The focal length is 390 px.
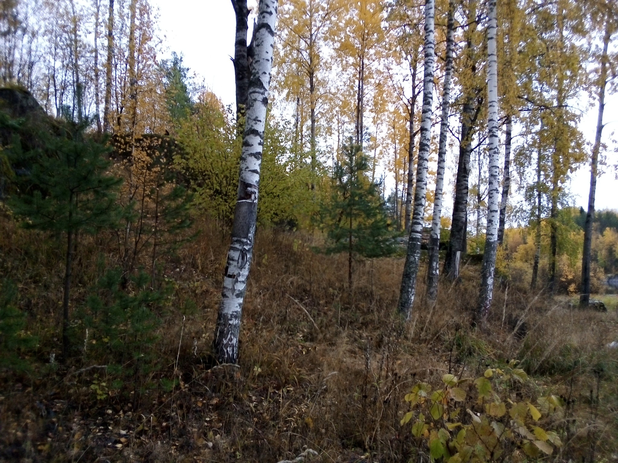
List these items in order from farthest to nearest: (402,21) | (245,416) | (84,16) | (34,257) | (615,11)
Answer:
(84,16)
(402,21)
(615,11)
(34,257)
(245,416)

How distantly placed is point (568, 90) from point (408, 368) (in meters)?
8.47

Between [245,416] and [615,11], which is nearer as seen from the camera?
[245,416]

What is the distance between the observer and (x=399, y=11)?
9188 millimetres

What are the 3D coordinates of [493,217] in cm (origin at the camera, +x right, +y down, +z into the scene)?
(361, -28, 768)

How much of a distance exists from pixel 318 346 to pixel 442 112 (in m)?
5.98

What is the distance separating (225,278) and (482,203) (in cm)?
2175

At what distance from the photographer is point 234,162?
8781mm

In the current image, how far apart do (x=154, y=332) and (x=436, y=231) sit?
620 centimetres

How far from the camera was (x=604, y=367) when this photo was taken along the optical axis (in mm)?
5523

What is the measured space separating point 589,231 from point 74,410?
710 inches

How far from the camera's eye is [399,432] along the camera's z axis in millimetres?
3547

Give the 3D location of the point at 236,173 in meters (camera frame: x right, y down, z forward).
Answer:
(-1.65, -1.31, 8.86)

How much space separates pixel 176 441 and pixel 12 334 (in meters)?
1.60

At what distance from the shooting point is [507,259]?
22.0 m

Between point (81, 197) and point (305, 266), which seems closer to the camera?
point (81, 197)

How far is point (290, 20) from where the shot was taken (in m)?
16.9

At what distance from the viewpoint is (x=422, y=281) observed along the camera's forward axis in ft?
33.1

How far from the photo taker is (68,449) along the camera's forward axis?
9.49ft

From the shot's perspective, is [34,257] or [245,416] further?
[34,257]

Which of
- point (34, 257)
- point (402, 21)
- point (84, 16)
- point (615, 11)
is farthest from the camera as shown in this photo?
point (84, 16)

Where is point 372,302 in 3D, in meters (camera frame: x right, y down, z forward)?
(1.32, 1.48, 8.12)

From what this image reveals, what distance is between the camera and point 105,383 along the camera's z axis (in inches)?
153
